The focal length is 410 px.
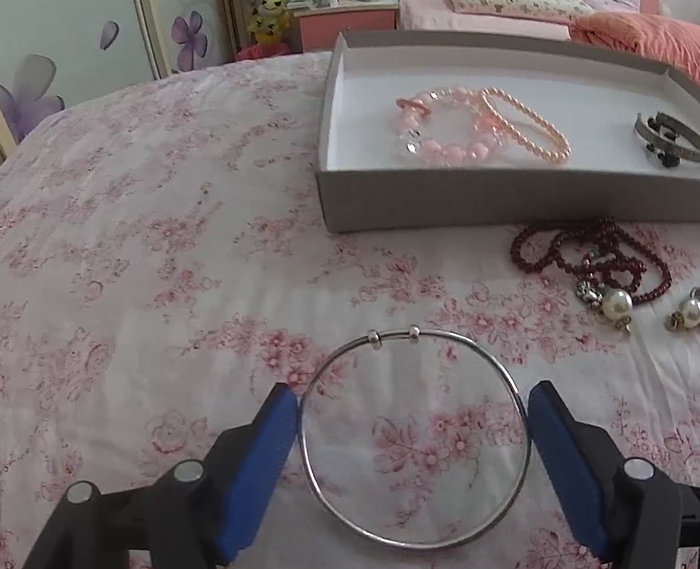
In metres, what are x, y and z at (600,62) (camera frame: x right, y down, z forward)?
(0.219, -0.207, 0.280)

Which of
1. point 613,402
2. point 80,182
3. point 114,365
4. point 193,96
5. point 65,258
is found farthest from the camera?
point 193,96

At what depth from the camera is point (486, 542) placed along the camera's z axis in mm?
100

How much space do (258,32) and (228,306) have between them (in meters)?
2.018

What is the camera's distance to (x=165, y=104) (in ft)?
1.043

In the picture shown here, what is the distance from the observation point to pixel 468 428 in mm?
124

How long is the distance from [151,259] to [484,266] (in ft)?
0.525

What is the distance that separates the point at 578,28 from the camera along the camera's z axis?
1099mm

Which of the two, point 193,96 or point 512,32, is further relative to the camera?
point 512,32

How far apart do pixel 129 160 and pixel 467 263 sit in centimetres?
24.6

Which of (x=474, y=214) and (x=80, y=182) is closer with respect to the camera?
(x=474, y=214)

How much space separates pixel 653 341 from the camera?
132mm

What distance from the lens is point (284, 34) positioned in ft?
5.566

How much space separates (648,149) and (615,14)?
121.5 cm

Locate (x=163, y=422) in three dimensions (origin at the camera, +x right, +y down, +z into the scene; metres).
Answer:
(-0.071, 0.050, 0.136)

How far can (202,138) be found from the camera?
10.33 inches

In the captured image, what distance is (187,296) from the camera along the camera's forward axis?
0.173 metres

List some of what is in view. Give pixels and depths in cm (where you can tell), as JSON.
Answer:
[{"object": "thin silver bangle", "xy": [416, 546]}, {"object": "dark red bead necklace", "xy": [588, 253]}, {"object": "grey tray", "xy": [548, 199], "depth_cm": 16.5}, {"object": "peach pearl bracelet", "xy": [528, 126]}]
